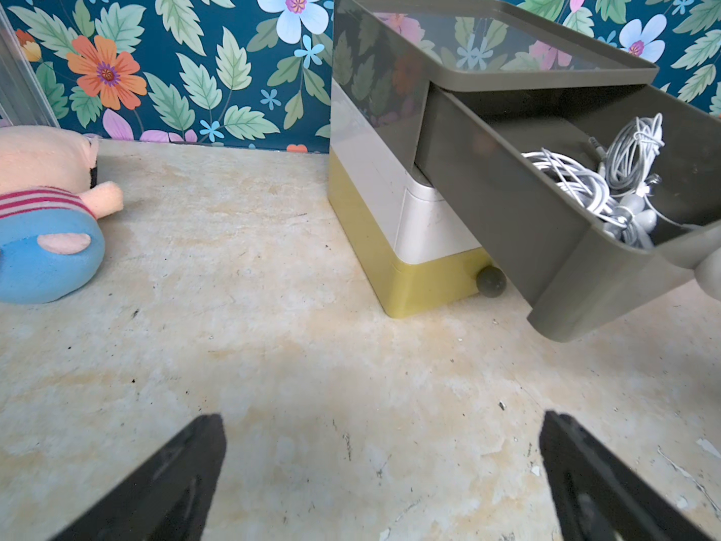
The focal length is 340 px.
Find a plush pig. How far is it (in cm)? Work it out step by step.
Position in the image: (7, 180)
Edges: (20, 127), (20, 302)
Size in pixels = 302 - 127 = 175 px
Actual size ≈ 14.7 cm
Depth = focal length * actual size / size in pixels = 340 * 14.7 / 175 = 28.6 cm
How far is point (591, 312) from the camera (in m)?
0.144
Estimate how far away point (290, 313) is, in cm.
31.6
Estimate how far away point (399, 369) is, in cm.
29.4
